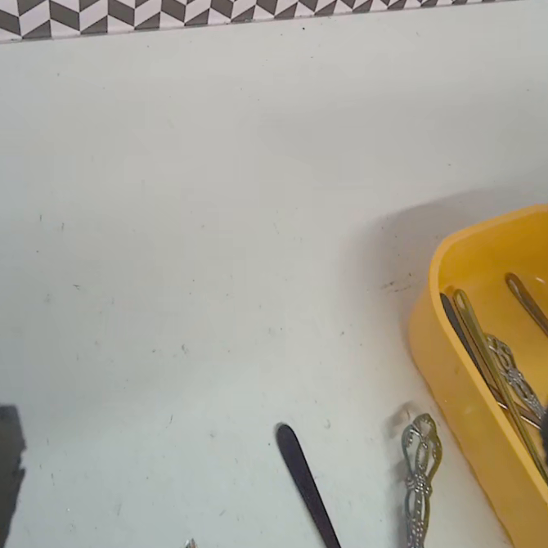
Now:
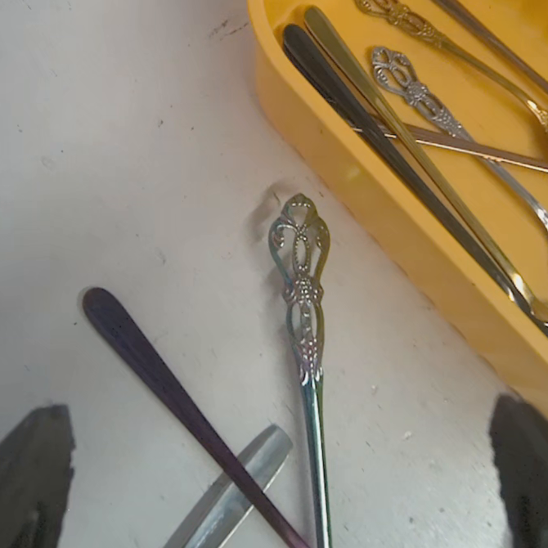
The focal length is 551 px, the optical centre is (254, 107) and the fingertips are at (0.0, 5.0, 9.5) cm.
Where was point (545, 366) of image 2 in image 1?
out of view
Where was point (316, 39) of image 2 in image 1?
[461, 311]
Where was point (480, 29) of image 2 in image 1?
out of view
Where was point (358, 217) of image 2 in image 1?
[463, 447]
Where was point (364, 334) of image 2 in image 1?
[454, 540]
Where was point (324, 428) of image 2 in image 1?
out of view
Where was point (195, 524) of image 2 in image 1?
out of view
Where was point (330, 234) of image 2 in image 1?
[442, 451]
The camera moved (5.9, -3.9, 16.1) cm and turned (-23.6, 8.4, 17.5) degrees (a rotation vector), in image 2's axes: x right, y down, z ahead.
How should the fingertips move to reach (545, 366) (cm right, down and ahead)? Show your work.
In image 1: out of view, so can't triangulate
Depth by eye ≈ 16.6 cm
Right of the camera ≈ 8.7 cm
Down from the camera ≈ 7.2 cm
Offset = (right, down, depth) - fingertips = (8.7, 7.2, 16.6) - (0.0, 5.0, 9.5) = (8.7, 2.2, 7.1) cm
If I closed now, would that point be between the fingertips? no
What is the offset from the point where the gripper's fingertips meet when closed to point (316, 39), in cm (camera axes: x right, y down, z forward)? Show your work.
In image 1: (461, 311)
Lens distortion: small, but non-square pixels can throw off triangulation
Depth by eye ≈ 26.1 cm
Right of the camera ≈ 2.9 cm
Down from the camera ≈ -3.0 cm
Offset = (right, down, depth) - fingertips = (2.9, -3.0, 26.1) - (0.0, 5.0, 9.5) = (2.9, -8.0, 16.6) cm
If I closed now, would that point be between the fingertips? no
